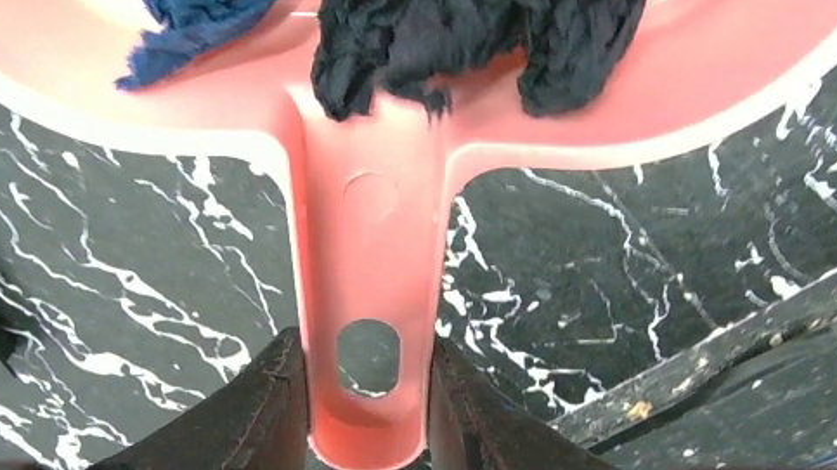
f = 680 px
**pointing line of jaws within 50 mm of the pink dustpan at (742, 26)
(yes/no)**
no

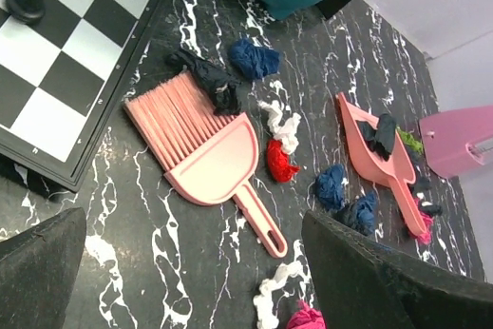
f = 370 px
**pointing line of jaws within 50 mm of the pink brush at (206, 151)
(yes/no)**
no

